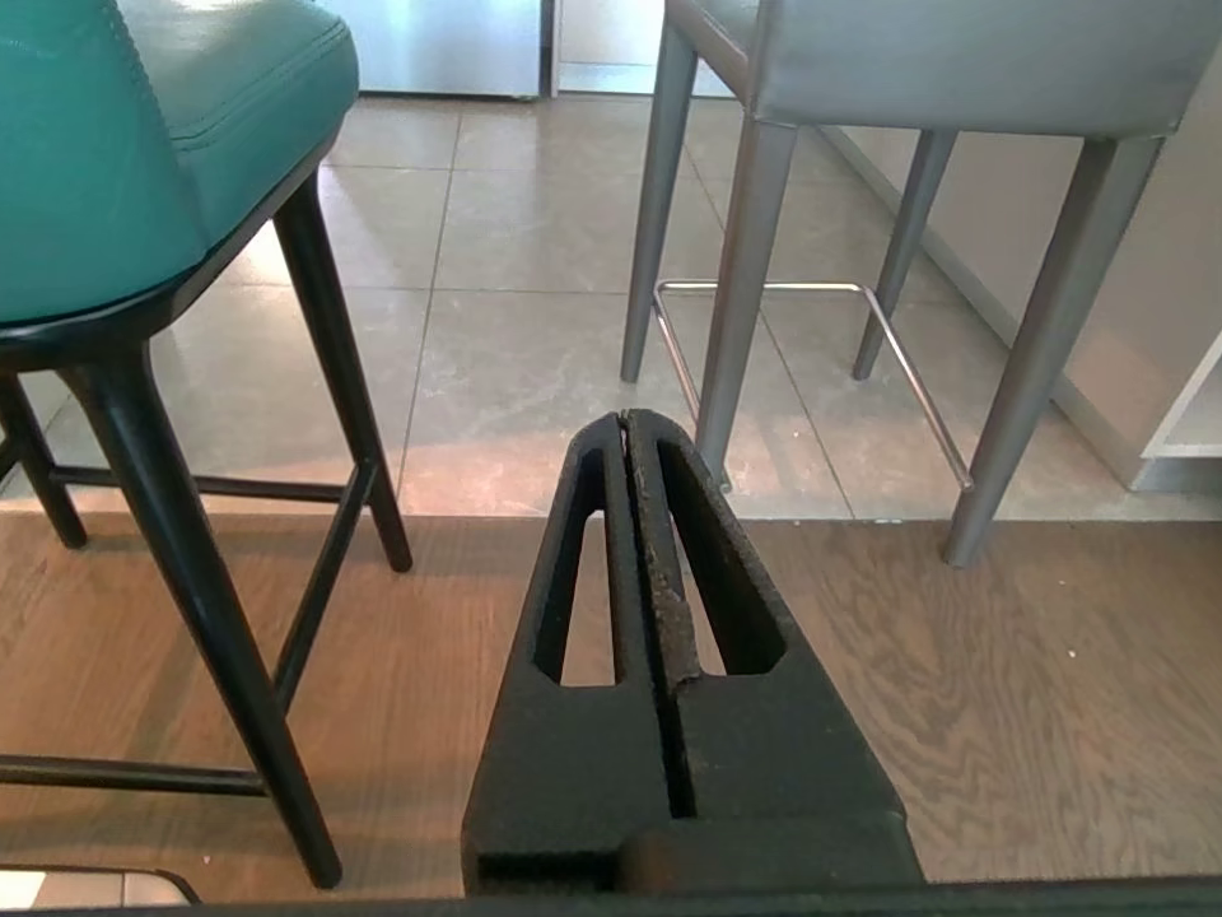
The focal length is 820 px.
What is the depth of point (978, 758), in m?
0.832
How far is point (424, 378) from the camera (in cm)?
128.8
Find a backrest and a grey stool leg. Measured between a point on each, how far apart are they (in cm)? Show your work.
Backrest: at (1080, 68), depth ≈ 66.2 cm
Grey stool leg: at (1113, 163), depth ≈ 72.1 cm
Difference in the image plane ≈ 8.7 cm
Depth difference = 72.1 - 66.2 = 5.9 cm
Distance = √(difference in the image plane² + depth difference²) = √(8.7² + 5.9²) = 10.5 cm
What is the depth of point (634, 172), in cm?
201.1
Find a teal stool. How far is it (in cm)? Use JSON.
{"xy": [22, 161], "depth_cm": 31.2}
